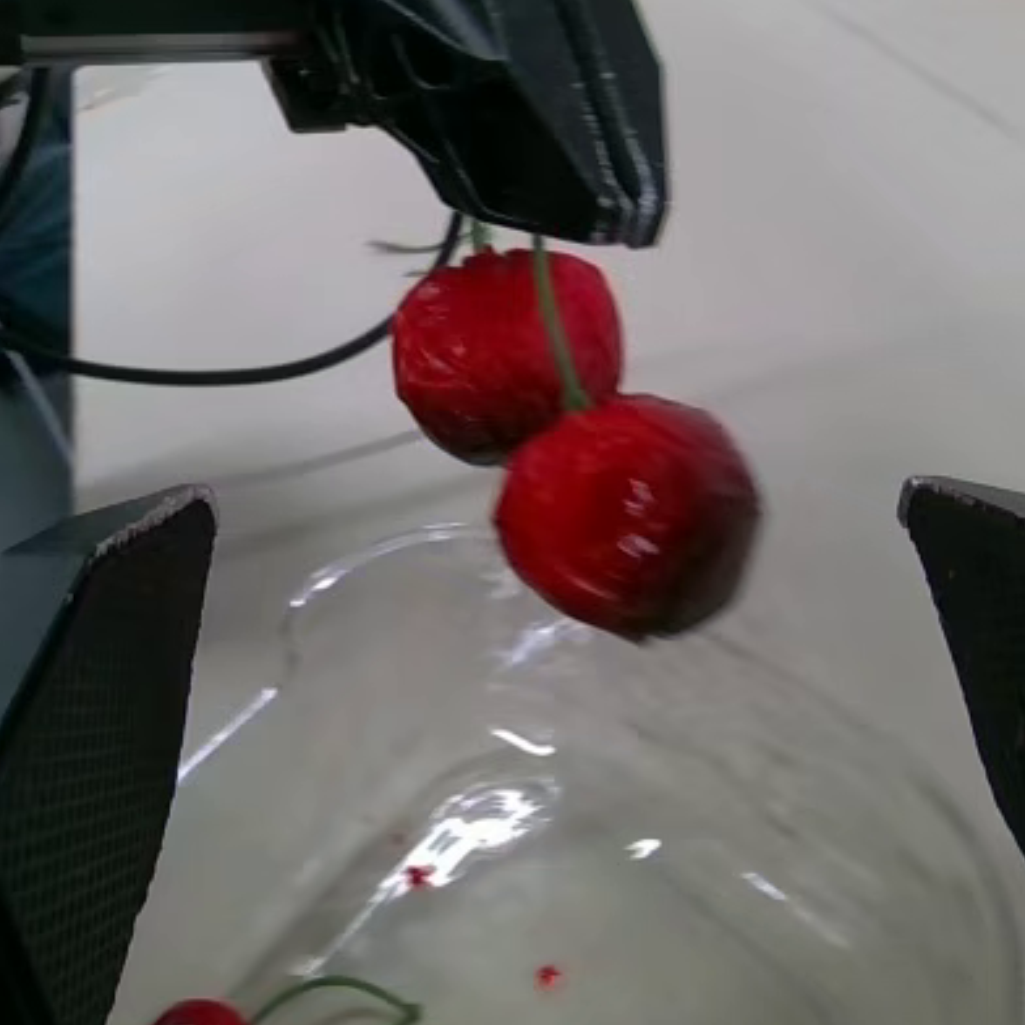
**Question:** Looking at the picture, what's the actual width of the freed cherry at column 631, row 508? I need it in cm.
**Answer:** 2.6 centimetres

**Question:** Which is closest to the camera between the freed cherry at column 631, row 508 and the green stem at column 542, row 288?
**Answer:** The freed cherry

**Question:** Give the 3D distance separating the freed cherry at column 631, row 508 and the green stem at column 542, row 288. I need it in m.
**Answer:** 0.034 metres

